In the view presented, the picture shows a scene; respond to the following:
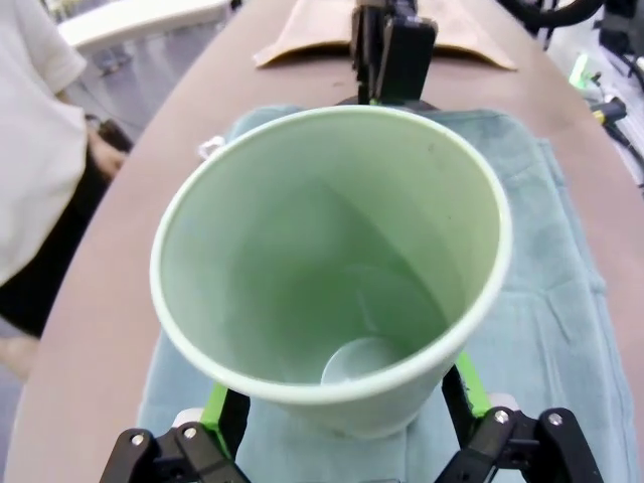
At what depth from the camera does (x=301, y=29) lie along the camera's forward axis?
0.522 m

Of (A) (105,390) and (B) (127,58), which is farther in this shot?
(B) (127,58)

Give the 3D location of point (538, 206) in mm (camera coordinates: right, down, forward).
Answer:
(183, -34, 271)

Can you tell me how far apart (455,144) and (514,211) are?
0.714 feet

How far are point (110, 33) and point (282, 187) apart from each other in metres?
1.223

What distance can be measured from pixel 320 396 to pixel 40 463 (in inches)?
11.22

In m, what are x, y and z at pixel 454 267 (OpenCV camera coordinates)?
(0.046, 0.007, 0.122)

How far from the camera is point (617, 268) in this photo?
0.808 ft

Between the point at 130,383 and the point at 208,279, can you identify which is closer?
the point at 208,279

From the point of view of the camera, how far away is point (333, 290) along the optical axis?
0.545 ft

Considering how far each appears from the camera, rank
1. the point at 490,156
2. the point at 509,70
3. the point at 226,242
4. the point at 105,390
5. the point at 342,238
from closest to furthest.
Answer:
the point at 226,242 < the point at 342,238 < the point at 105,390 < the point at 490,156 < the point at 509,70

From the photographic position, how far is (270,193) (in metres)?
0.126

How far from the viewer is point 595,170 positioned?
0.316 m

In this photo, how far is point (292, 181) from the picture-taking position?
0.126 meters

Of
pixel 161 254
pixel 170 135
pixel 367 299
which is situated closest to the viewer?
pixel 161 254

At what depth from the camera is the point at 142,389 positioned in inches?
8.77

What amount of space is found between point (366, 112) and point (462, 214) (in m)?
0.044

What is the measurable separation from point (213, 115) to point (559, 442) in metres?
0.443

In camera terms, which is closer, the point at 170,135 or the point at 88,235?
the point at 88,235

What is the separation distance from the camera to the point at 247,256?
0.425ft

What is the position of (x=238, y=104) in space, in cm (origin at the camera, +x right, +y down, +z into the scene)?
(-10.2, -17.6, 41.9)

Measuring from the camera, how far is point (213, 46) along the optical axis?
1.804 ft

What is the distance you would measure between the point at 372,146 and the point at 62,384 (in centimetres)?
28.4
